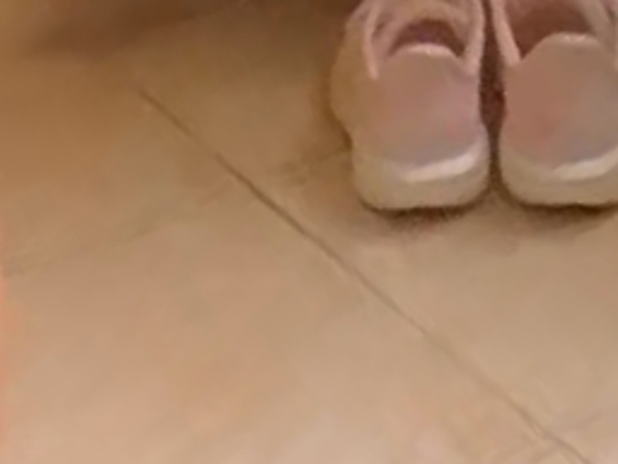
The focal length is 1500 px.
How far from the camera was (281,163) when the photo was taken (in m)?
1.024

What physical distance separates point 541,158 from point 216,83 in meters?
0.311

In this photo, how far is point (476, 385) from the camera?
76.2 cm

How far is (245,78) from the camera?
3.581 ft

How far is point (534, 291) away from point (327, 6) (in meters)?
0.358

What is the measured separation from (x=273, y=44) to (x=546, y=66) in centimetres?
30.3

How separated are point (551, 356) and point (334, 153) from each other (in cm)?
28.3

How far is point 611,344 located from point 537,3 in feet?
0.706

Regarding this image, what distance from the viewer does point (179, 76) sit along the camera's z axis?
108.8 cm

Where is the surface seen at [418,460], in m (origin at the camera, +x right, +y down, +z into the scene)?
(0.051, 0.107, 0.715)

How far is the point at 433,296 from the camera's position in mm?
820

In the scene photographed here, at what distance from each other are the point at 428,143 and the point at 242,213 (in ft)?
0.449

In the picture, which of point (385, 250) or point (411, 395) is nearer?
point (411, 395)

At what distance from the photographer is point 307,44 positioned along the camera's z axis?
3.572 ft

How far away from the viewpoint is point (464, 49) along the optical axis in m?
0.885

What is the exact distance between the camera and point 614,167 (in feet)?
2.862

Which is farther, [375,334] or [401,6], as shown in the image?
[401,6]

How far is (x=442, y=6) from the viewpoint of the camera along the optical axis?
35.82 inches

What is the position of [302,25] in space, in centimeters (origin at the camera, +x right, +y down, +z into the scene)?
(-0.4, -15.1, 109.6)

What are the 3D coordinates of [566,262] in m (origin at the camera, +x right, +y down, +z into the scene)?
(0.140, 0.016, 0.837)

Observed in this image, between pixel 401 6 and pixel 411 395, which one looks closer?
pixel 411 395
